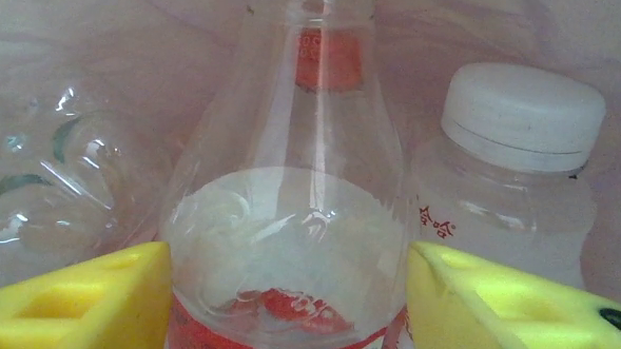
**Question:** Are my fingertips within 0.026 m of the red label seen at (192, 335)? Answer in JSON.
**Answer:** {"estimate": false}

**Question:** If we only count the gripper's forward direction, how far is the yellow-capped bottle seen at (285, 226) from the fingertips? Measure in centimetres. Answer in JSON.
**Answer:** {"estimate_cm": 1.6}

